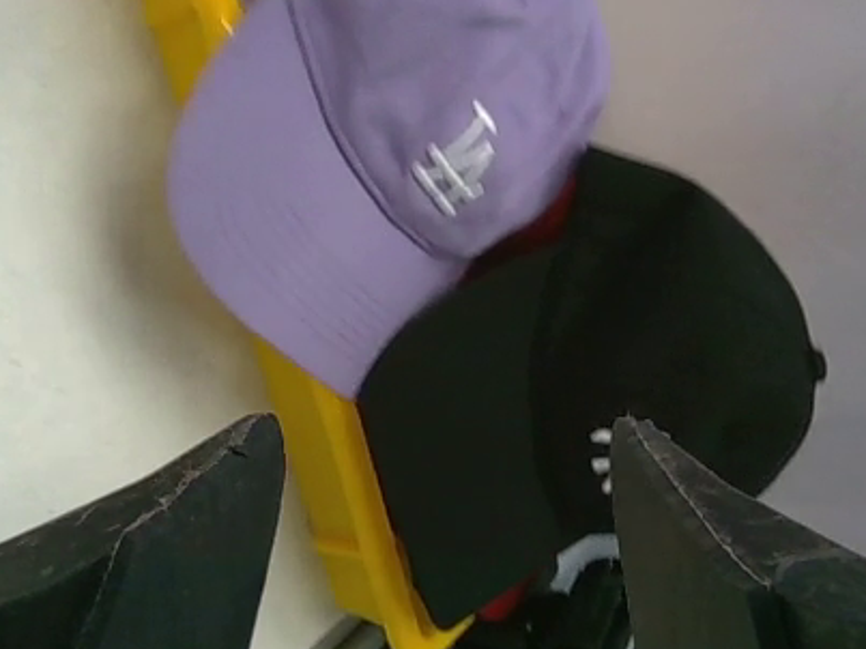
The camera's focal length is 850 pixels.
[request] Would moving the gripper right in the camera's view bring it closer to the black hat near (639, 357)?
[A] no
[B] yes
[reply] B
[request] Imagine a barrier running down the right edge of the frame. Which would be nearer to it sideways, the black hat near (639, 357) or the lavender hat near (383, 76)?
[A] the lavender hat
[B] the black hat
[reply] B
